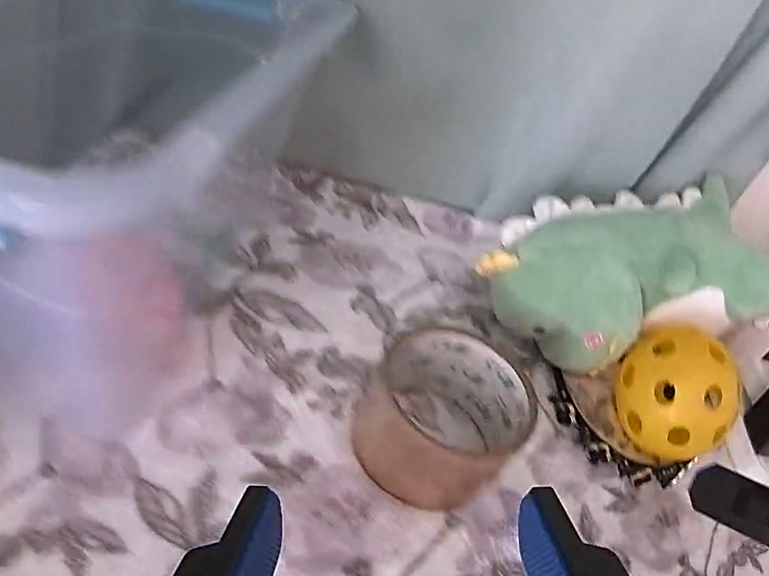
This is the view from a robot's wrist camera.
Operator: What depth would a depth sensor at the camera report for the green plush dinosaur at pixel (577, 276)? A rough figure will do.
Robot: 0.32 m
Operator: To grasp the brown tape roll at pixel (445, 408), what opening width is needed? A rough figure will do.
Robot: 0.07 m
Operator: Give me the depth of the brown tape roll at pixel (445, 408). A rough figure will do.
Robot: 0.32 m
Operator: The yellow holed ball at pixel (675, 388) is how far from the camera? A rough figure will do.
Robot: 0.30 m
